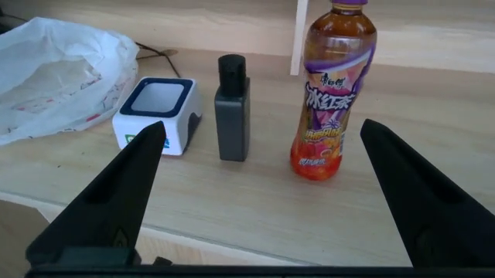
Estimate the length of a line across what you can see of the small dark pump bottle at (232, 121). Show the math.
Real size ≈ 13.8 cm
Edge pixels: (232, 54), (232, 161)
Apparent size = 161 − 54 = 107 px
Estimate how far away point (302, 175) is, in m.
0.320
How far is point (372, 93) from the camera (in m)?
0.485
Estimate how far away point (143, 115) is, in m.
0.342
